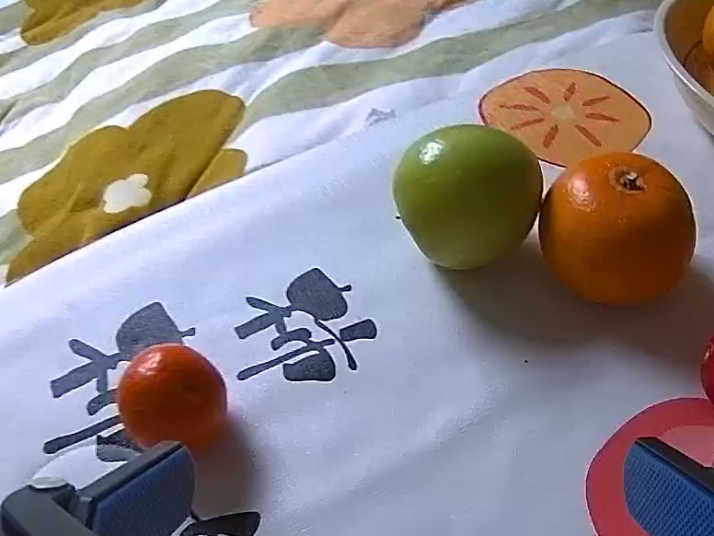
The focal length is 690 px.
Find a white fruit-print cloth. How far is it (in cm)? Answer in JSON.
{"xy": [420, 436], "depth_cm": 22.1}
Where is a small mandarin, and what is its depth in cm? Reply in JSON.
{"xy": [172, 395], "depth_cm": 20.7}
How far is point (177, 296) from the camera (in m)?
0.270
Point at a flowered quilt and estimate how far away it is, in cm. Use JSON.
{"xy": [98, 67], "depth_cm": 77.4}
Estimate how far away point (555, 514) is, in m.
0.200
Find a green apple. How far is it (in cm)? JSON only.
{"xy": [466, 194], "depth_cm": 23.4}
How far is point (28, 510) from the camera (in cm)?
8.5
